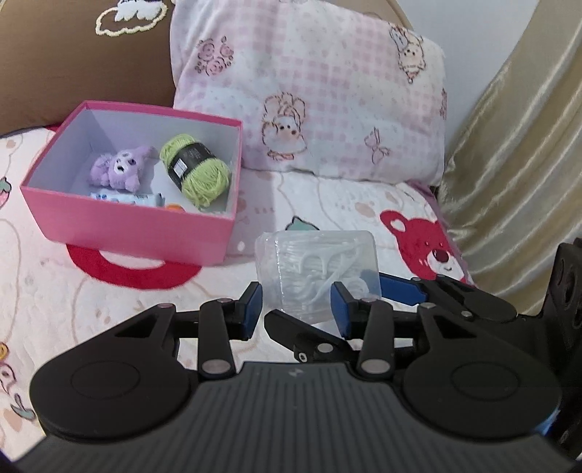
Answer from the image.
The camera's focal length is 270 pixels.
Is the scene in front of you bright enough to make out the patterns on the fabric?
Yes, the scene is well lit and the fabric patterns are easy to see.

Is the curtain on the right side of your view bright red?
No, it's beige or gold.

please estimate depth for the purple plush at <120, 169>
In meters, please. No need to be exact.
0.35

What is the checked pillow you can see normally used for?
It is normally used to support someone's head while they rest or sleep.

What's the range from the camera to the cartoon-print bedspread at <327, 204> (meters)? No need to be exact.
0.51

